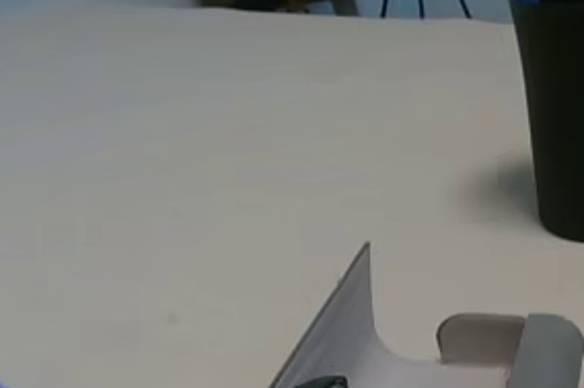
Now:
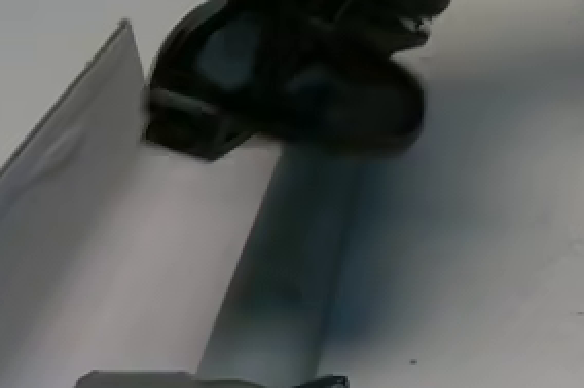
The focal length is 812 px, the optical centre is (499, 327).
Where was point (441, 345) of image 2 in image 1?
out of view
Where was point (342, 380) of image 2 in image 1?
on the gripper
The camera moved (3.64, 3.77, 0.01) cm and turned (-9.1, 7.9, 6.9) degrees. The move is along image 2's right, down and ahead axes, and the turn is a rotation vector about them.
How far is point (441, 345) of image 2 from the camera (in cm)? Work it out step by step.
Same point in image 1: out of view, so can't triangulate
Depth by eye ≈ 22.7 cm
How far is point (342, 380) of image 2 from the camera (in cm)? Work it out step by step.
Same point in image 1: it moves with the camera, so can't triangulate
Depth by eye ≈ 11.8 cm
